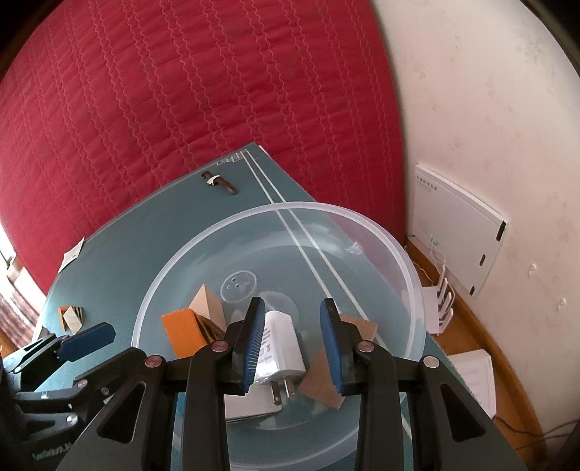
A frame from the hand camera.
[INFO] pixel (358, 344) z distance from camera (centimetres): 7.6
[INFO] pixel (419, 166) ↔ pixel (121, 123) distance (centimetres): 94.0
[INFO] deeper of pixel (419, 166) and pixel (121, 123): pixel (419, 166)
